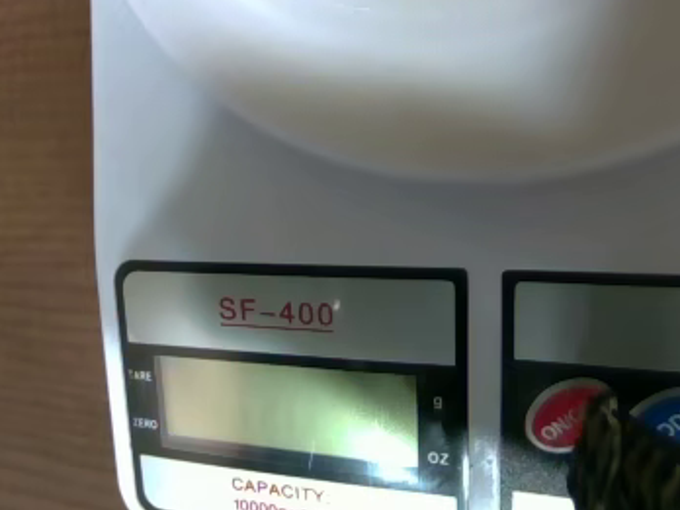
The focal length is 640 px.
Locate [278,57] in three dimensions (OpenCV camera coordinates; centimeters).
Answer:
(-1.0, -3.2, 10.0)

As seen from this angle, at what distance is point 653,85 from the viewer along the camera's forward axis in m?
0.089

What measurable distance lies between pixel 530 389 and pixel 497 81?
0.169 feet

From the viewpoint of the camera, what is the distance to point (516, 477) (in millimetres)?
114

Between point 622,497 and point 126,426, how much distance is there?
0.093m

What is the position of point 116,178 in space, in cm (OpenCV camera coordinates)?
(-4.5, -1.5, 12.2)

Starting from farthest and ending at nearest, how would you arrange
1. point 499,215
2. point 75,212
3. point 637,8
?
point 75,212 → point 499,215 → point 637,8

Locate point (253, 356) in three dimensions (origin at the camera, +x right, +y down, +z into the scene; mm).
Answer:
(-17, 19, 121)

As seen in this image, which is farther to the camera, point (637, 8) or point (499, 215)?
point (499, 215)

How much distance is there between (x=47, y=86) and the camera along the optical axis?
0.150 metres

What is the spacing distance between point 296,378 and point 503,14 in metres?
0.071

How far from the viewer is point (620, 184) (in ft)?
0.331

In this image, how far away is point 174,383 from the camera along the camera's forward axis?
0.415 ft

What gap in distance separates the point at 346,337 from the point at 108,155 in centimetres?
5.9

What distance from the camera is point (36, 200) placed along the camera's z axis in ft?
0.503

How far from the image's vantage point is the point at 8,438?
16.1 centimetres

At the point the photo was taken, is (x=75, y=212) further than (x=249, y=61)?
Yes

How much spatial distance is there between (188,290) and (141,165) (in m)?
0.026

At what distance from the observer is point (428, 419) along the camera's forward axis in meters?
0.115

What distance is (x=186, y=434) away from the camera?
128 mm

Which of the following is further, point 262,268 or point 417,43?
point 262,268

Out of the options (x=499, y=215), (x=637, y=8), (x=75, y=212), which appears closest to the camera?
(x=637, y=8)

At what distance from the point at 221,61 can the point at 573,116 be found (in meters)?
0.055
